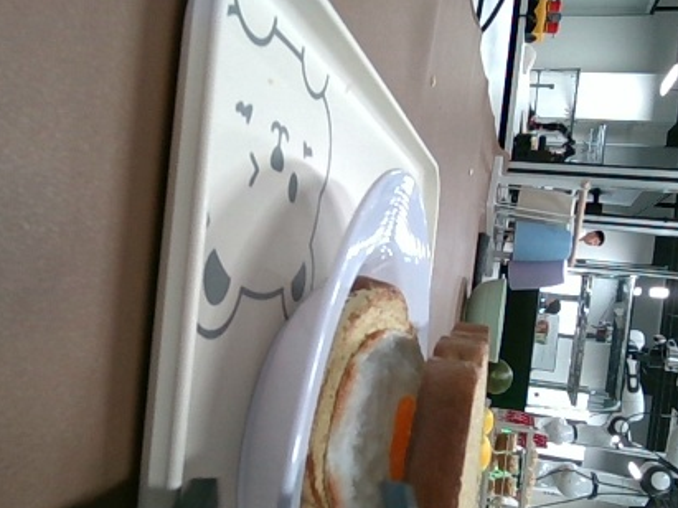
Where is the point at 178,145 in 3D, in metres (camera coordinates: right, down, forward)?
(-0.038, -0.026, 0.155)

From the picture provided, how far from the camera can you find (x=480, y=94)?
0.882 metres

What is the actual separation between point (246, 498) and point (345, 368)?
0.183ft

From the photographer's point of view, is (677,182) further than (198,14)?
Yes

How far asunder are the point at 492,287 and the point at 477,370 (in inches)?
30.46

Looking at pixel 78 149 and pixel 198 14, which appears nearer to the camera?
pixel 78 149

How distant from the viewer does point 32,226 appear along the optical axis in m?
0.117

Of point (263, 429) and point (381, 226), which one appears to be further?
point (381, 226)

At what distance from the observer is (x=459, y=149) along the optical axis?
724 millimetres

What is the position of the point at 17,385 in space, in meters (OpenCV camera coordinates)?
(-0.059, 0.024, 0.115)

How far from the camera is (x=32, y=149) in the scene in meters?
0.116

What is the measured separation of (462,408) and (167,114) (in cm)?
12.9

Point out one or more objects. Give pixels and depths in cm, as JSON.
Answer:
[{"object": "egg slice", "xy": [358, 439], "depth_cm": 21.3}, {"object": "top slice", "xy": [449, 439], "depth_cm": 20.2}]

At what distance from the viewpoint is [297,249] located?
244 mm

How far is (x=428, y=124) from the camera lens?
1.663 feet

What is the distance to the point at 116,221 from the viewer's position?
140 millimetres

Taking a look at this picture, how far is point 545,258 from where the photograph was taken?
1225 mm

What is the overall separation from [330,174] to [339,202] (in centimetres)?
1.8
